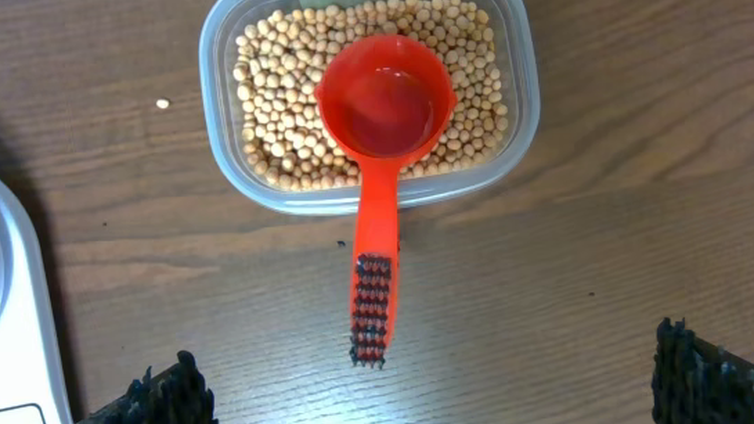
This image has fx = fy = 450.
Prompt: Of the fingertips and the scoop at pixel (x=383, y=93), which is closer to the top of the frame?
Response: The scoop at pixel (x=383, y=93)

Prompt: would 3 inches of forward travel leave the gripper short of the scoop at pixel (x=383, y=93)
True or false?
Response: True

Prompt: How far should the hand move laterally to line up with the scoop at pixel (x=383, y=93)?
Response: Left by 0.6 inches

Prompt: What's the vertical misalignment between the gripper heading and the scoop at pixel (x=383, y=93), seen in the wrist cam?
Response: Up by 1.4 inches

